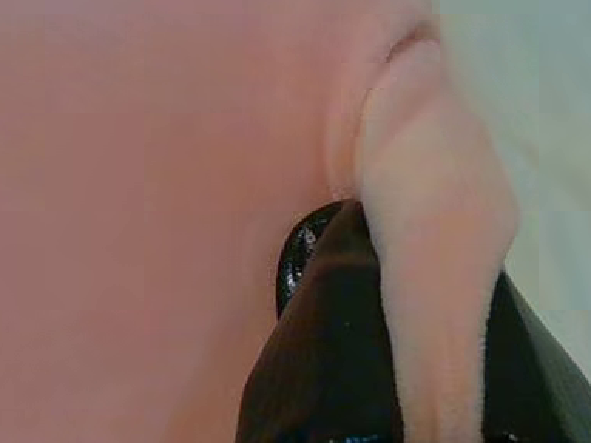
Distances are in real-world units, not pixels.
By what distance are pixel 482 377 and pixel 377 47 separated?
0.208 ft

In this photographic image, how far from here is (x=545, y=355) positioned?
0.062 metres

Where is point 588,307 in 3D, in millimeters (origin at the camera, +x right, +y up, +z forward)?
(116, -34, 244)

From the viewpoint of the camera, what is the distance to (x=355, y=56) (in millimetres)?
105

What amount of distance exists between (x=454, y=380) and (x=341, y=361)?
0.011m

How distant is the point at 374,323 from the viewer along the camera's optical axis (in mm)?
64

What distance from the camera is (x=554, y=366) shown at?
2.42 inches

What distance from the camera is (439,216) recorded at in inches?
2.84

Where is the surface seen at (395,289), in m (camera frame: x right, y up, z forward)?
(0.011, -0.007, 0.066)

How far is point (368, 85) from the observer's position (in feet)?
0.325

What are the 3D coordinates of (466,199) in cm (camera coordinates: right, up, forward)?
(2.0, 0.3, 7.4)

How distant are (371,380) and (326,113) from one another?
57 millimetres

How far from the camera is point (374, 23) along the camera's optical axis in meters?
0.109

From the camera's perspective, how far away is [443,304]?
64 mm

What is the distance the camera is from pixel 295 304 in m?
0.071
